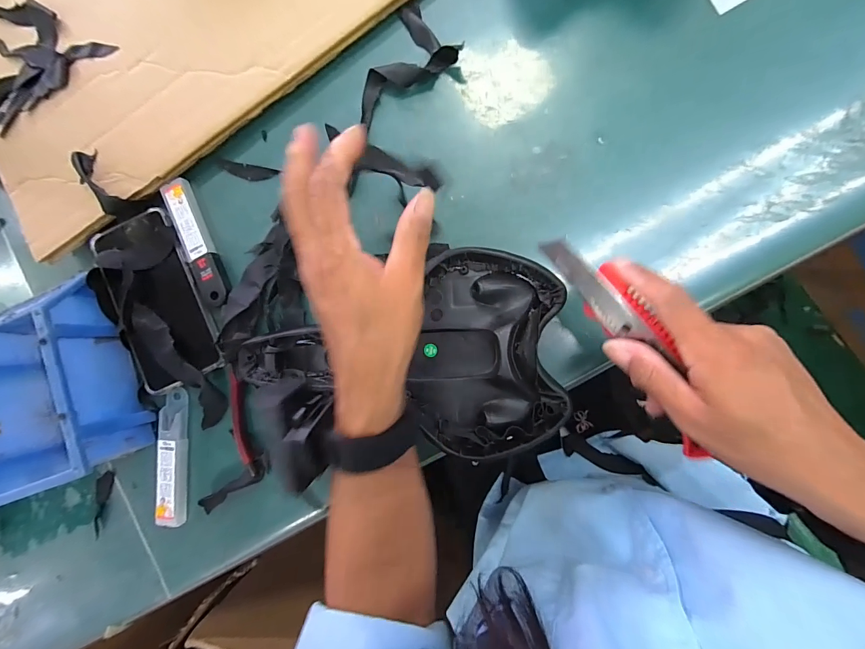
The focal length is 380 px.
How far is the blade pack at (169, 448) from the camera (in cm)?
35.4
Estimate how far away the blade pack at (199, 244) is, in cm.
35.8
